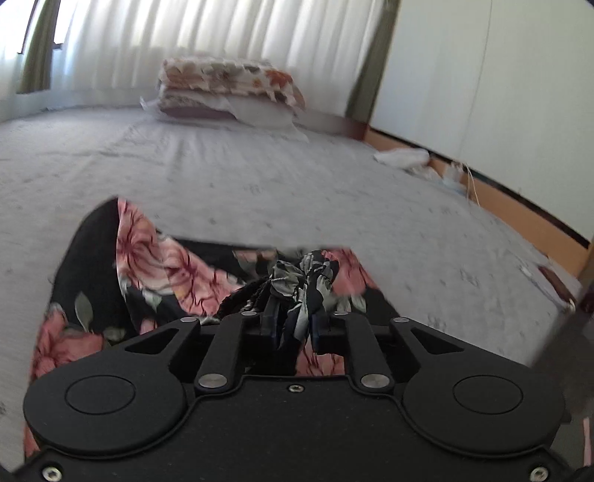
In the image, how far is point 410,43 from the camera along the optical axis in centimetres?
135.0

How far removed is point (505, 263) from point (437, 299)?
0.341 meters

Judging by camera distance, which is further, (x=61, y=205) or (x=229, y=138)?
(x=229, y=138)

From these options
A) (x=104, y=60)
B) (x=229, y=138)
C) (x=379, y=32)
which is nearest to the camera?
(x=229, y=138)

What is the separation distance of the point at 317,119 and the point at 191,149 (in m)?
1.288

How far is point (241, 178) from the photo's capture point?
2.006 feet

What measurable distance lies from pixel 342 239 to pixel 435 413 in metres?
0.423

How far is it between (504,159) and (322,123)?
49.90 inches

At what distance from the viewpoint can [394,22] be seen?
1453 mm

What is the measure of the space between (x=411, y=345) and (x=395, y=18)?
216.6cm

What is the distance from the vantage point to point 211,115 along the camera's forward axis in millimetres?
1149

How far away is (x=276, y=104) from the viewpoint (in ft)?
4.055

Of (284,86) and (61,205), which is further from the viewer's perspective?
(284,86)

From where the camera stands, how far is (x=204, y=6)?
1.175 meters

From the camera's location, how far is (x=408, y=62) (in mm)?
1385

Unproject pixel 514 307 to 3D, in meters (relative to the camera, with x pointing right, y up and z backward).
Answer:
(0.392, -0.134, -0.371)

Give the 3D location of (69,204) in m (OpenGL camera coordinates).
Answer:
(-0.367, 0.046, -0.334)

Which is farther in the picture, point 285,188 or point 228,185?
point 285,188

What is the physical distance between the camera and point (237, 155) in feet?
2.597

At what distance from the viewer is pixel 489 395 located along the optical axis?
45 mm

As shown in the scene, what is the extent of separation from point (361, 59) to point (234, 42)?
91.3 centimetres

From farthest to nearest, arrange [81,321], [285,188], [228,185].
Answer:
[285,188] → [228,185] → [81,321]

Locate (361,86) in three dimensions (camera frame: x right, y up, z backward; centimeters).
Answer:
(46.8, 106.0, -178.1)
